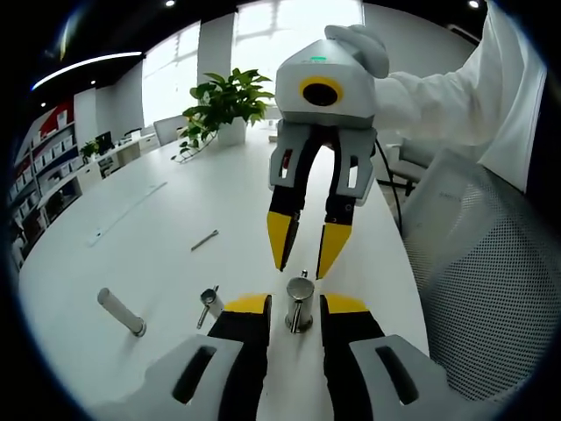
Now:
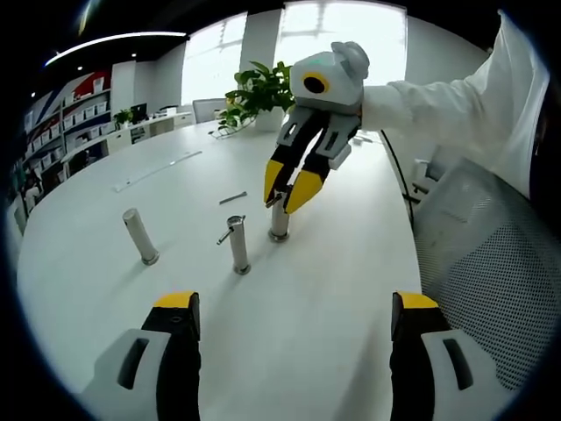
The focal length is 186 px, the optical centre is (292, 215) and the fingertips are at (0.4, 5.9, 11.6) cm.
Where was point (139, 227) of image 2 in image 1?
[116, 304]
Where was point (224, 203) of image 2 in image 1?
[197, 249]
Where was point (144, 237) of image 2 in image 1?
[124, 311]
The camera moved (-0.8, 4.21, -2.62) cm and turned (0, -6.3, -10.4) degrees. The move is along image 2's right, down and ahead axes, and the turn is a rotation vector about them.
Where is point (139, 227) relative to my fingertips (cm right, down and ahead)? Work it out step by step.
Match in image 1: (116, 304)
Lens distortion: too large to triangulate
Estimated depth ≈ 14.2 cm
Right of the camera ≈ -15.5 cm
Down from the camera ≈ 1.3 cm
Offset = (right, down, depth) - fingertips = (-15.5, 1.3, 14.2) - (0.4, 5.9, 11.6) = (-15.9, -4.6, 2.6) cm
Is that point where the fingertips would close? no
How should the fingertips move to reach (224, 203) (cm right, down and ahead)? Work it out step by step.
Match in image 1: (197, 249)
Lens distortion: large, but it has little effect on this depth
Corrected for the turn = (197, 249) rotated by (0, 6.3, 10.4) degrees = (217, 232)
Disparity in y = 232 - 203 = 29 px
Pixels from centre = 232 - 215 = 17 px
Depth = (focal length * move down - pixels from centre * move ahead) / disparity = (186 * 4.21 - 17 * (-2.62)) / 29 = (783.06 - (-44.54)) / 29 = 827.6 / 29 = 28.5 cm
Right of the camera ≈ -10.9 cm
Down from the camera ≈ -1.8 cm
Offset = (right, down, depth) - fingertips = (-10.9, -1.8, 28.5) - (0.4, 5.9, 11.6) = (-11.3, -7.7, 16.9) cm
Is that point where the fingertips would close? no
